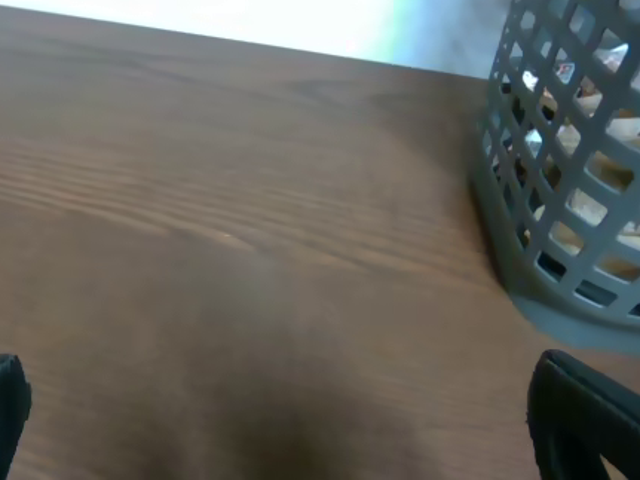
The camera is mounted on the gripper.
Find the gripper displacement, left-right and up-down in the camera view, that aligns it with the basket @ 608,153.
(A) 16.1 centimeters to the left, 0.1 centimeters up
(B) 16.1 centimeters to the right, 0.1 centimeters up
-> B
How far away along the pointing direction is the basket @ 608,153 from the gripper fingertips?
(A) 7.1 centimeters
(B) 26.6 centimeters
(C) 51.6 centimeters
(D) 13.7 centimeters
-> D
